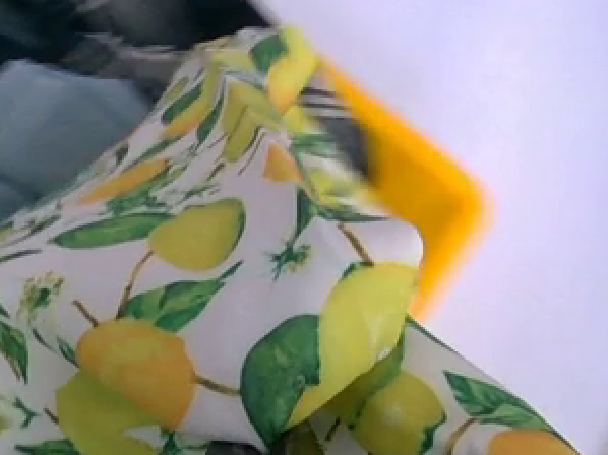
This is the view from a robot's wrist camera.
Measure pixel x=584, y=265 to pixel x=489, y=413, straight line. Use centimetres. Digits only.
34.1
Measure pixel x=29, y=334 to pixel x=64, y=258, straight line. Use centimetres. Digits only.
1.5
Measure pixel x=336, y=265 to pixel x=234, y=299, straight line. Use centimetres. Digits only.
1.6
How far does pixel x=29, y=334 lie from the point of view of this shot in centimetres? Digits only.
13.8
